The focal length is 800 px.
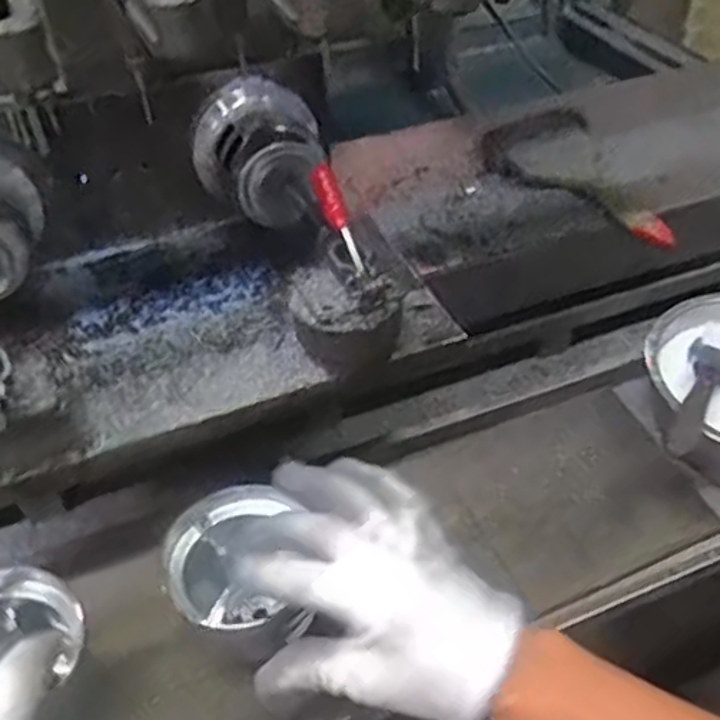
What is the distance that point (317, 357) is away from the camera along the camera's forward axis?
498 millimetres

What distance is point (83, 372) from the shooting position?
50.9 cm

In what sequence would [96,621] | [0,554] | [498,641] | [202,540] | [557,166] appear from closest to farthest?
[498,641], [202,540], [96,621], [0,554], [557,166]

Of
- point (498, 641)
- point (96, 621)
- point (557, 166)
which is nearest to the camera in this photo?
point (498, 641)

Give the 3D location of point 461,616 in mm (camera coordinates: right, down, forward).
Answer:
(51, 127, 392)

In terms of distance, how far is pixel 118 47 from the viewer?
1.712ft

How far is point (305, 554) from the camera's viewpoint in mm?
405

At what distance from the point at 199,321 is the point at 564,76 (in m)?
1.04

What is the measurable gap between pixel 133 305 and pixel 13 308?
3.20 inches

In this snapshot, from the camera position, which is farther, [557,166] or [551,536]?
[557,166]

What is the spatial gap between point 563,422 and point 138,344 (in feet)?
1.05

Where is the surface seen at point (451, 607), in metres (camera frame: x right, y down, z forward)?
(0.046, 0.123, 0.393)

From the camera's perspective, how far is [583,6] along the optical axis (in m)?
1.30

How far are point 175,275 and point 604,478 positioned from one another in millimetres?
346

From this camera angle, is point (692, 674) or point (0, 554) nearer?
point (0, 554)

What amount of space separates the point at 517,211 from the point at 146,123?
0.32m

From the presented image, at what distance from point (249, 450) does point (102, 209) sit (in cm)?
23.2

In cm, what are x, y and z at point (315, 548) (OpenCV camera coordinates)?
(-2.2, 9.6, 40.5)

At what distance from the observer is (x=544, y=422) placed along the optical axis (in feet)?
2.03

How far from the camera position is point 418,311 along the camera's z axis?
53.4 centimetres

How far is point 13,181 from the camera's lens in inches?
21.45

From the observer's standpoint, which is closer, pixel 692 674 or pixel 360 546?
pixel 360 546

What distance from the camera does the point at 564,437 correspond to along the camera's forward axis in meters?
0.61
